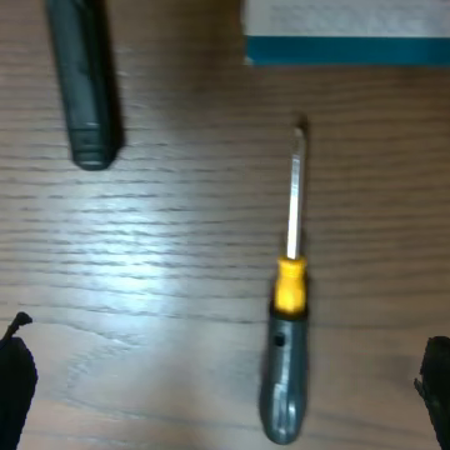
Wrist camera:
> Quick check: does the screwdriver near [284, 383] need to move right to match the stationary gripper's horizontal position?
No.
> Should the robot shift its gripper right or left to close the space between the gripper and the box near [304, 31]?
Right.
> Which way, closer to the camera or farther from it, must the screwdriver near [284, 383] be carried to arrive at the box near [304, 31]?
Closer.
